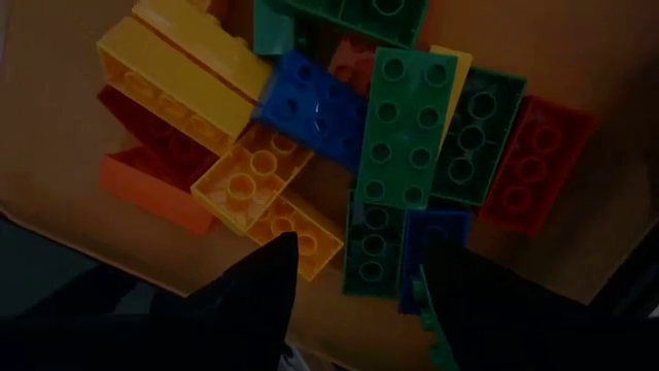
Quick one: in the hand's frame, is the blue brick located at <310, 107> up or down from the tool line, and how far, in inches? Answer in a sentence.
For the arm to point straight at the blue brick located at <310, 107>, its up/down shift in the gripper's frame is 1.4 inches up.

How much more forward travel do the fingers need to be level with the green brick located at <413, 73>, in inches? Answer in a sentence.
For the fingertips to be even with the green brick located at <413, 73>, the arm must advance 1.6 inches.

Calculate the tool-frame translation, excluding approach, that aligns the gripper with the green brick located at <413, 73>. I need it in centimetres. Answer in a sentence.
To line the gripper up with the green brick located at <413, 73> in its own frame, it should move 2.1 centimetres to the right and 5.1 centimetres up.

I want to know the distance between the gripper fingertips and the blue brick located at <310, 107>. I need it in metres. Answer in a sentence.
From the end effector fingertips to the blue brick located at <310, 107> it is 0.068 metres.

